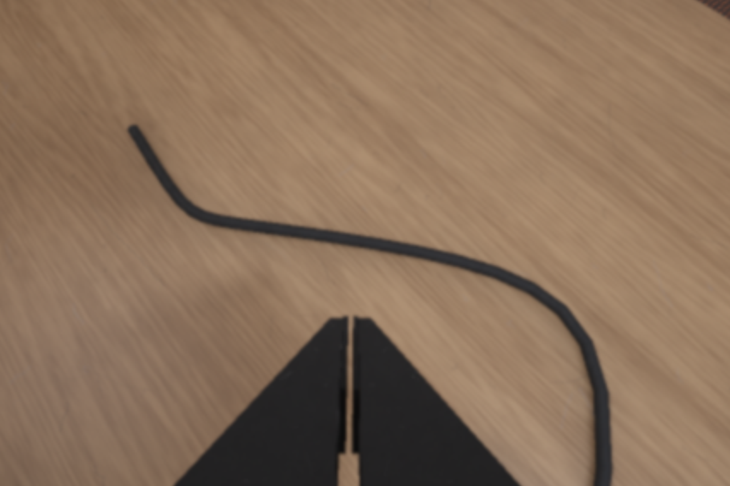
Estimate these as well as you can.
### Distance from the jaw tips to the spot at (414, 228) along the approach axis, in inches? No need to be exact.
~5 inches

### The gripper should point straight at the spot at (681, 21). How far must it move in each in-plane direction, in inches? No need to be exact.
8 inches to the right, 4 inches up

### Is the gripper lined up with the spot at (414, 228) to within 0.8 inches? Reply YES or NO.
NO

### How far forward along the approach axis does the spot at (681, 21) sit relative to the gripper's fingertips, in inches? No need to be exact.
~8 inches

